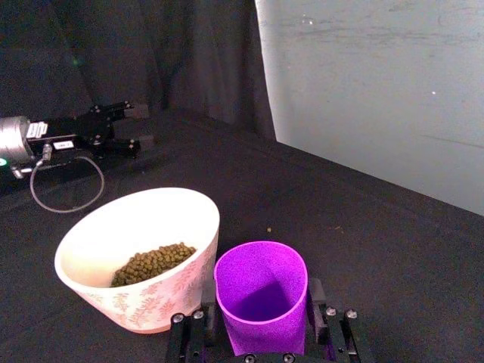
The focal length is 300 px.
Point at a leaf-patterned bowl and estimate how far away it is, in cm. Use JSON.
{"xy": [148, 219], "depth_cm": 31.0}
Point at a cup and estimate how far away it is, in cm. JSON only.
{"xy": [261, 275], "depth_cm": 17.5}
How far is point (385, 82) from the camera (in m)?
0.654
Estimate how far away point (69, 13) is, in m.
0.692
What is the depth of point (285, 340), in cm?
14.5
